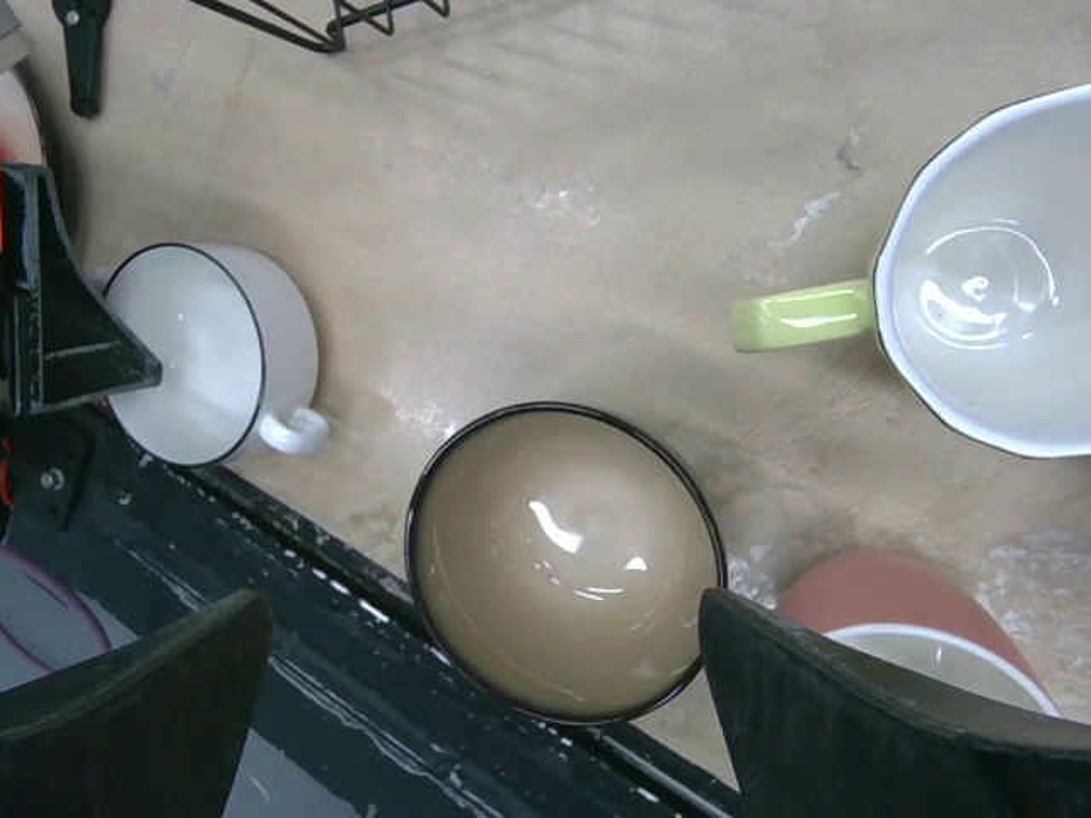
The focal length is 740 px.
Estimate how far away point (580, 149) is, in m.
0.315
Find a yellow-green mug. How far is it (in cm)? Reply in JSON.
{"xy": [1033, 275], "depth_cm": 25.3}
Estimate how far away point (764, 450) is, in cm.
30.3
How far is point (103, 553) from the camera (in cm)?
45.3
